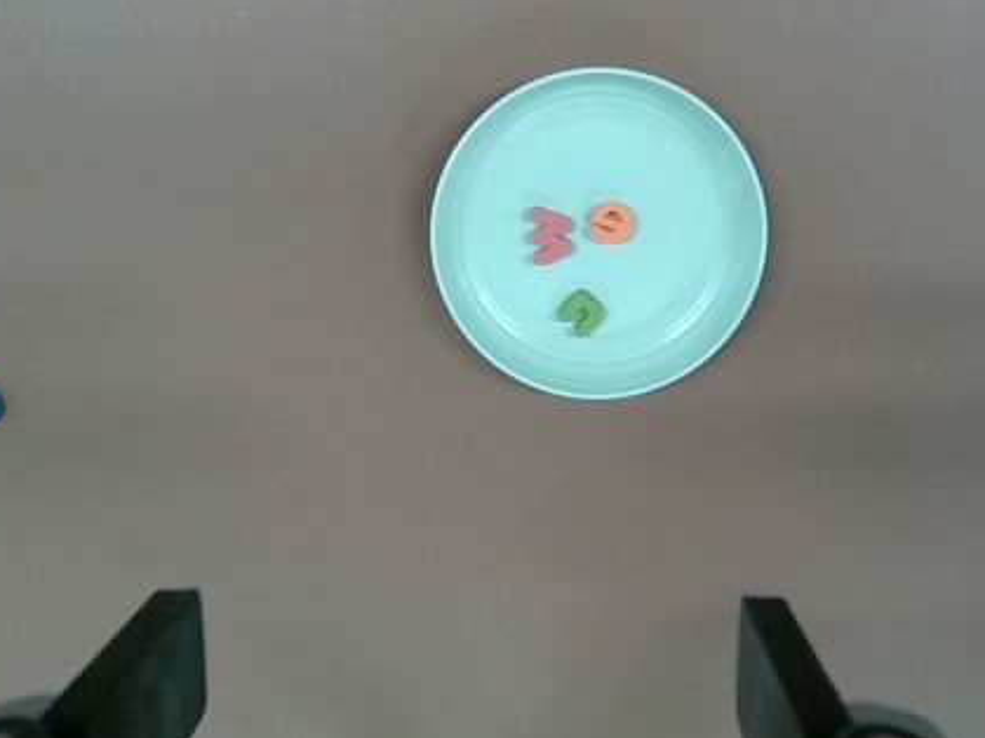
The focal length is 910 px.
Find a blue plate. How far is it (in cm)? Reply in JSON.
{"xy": [614, 318], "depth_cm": 56.8}
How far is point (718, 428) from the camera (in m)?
0.59
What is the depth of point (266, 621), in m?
0.63
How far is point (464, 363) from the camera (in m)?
0.58
